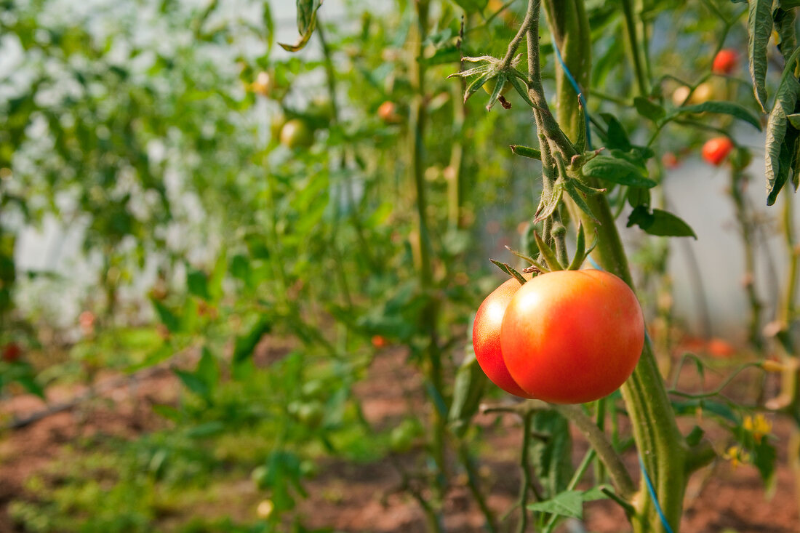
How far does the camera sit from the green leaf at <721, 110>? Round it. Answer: Depth: 41 centimeters.
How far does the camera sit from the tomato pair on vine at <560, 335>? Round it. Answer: Depth: 30 centimeters.
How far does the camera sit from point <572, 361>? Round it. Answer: Depth: 30 centimeters.
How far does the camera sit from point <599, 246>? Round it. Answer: Depth: 40 centimeters.
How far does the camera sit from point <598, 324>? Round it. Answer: Depth: 30 centimeters.
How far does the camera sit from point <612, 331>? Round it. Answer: Depth: 30 centimeters.
